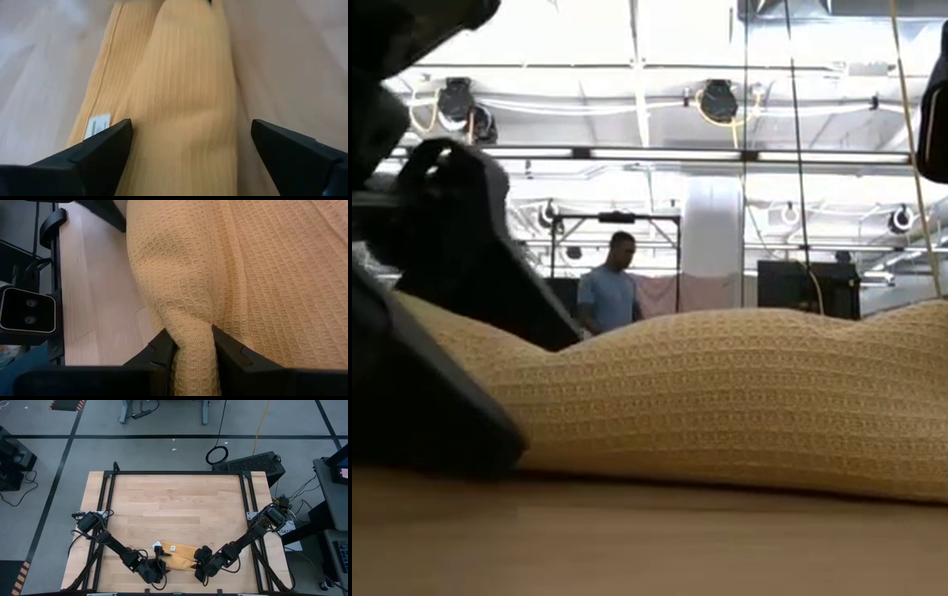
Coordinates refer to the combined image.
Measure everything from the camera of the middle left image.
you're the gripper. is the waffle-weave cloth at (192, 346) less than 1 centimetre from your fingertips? no
